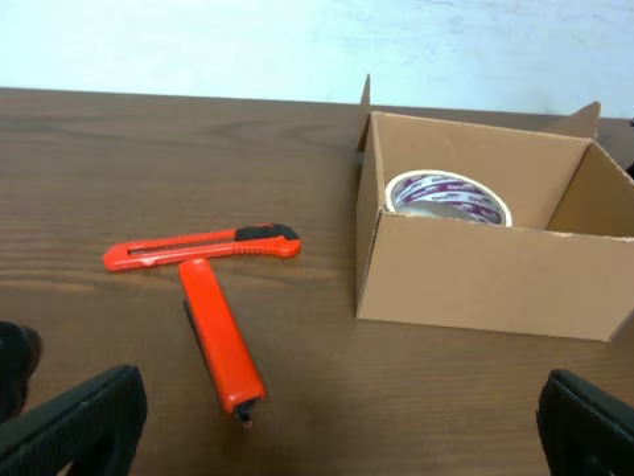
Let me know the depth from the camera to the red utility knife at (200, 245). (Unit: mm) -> It's 347 mm away.
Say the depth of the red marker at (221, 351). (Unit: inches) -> Roughly 9.4 in.
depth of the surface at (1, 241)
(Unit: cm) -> It's about 34.4 cm away.
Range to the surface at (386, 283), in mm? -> The depth is 286 mm.
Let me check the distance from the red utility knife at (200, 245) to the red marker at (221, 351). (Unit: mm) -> Just about 129 mm.
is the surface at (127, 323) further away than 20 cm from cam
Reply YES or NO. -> YES
